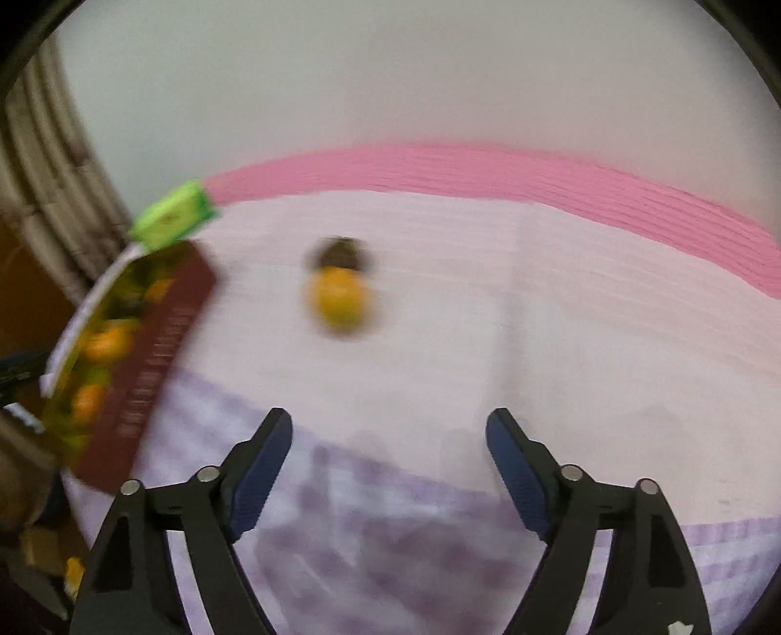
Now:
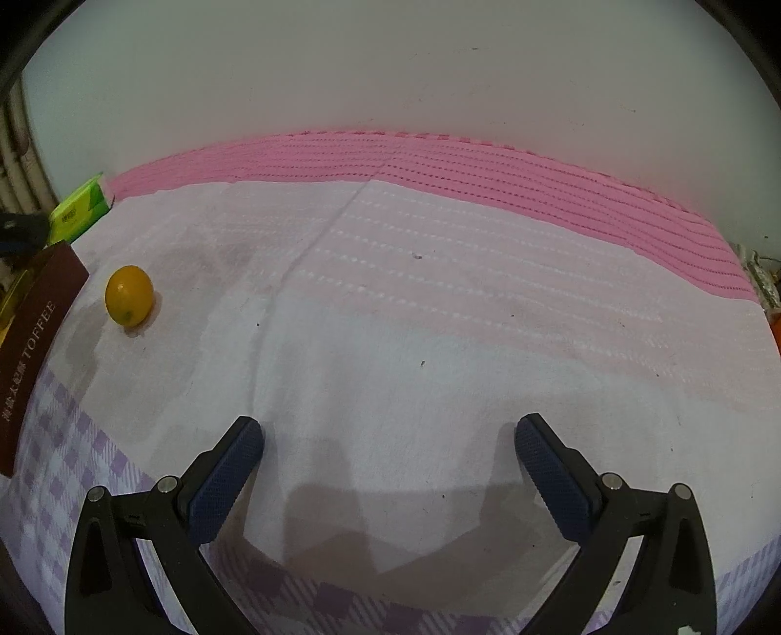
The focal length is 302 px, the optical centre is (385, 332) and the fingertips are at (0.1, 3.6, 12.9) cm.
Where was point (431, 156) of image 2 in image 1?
[563, 178]
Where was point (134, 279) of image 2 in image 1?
[350, 278]
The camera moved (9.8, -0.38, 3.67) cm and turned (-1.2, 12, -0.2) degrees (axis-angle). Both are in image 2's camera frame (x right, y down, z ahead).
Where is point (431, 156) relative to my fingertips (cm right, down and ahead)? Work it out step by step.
Match in image 1: (563, 178)
Lens distortion: too large to triangulate
Estimated depth ≈ 26.3 cm
Right of the camera ≈ 4.5 cm
Down from the camera ≈ -17.7 cm
Offset = (right, down, depth) - fingertips = (4.5, -17.7, 26.3) - (0.1, 3.6, 12.9) = (4.4, -21.3, 13.4) cm
If I closed now, would that point be between the fingertips? no
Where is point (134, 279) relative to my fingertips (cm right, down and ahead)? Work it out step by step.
Match in image 1: (350, 278)
Lens distortion: too large to triangulate
Estimated depth ≈ 13.5 cm
Right of the camera ≈ -15.4 cm
Down from the camera ≈ -3.3 cm
Offset = (right, down, depth) - fingertips = (-15.4, -3.3, 13.5) - (0.1, 3.6, 12.9) = (-15.5, -6.9, 0.6) cm
If I closed now, would that point be between the fingertips? no
